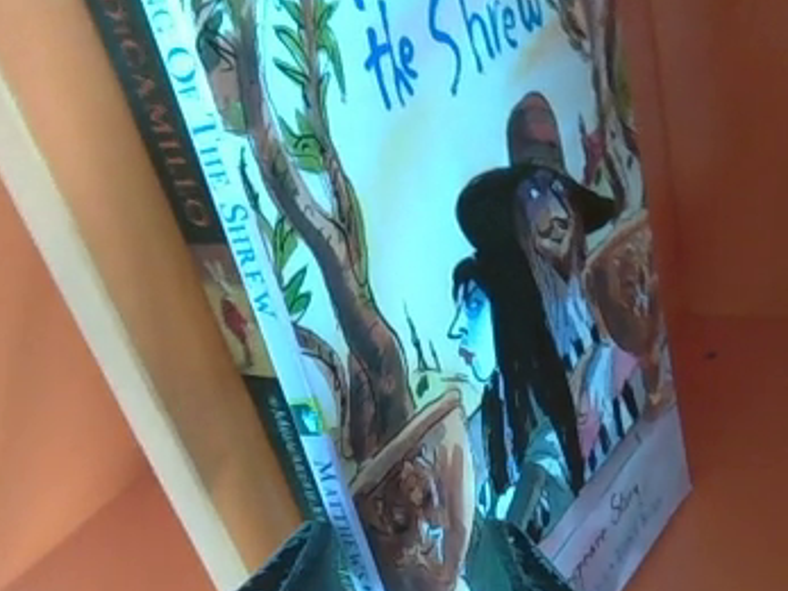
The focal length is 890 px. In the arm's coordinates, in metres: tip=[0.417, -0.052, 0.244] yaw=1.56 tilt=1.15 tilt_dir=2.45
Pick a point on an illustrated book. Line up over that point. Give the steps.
Illustrated book: pixel (455, 162)
Spot straight below the gripper: (244, 512)
Error right in the picture ≈ 0.023 m
Error up in the picture ≈ 0.066 m
Picture right, in the arm's axes = (cos(yaw), sin(yaw)) = (cos(1.56), sin(1.56)) = (0.011, 1.000)
Picture up, in the arm's axes = (-sin(yaw), cos(yaw)) = (-1.000, 0.011)
Move = error right * picture right + error up * picture up = 0.023 * (0.011, 1.000) + 0.066 * (-1.000, 0.011) = (-0.066, 0.024) m
Target = tip + move = (0.417, -0.052) + (-0.066, 0.024) = (0.351, -0.028) m
Distance to move = sqrt((-0.066)^2 + 0.024^2) = 0.070 m
Already lined up (within 0.02 m)? 0.070 >= 0.02, so no
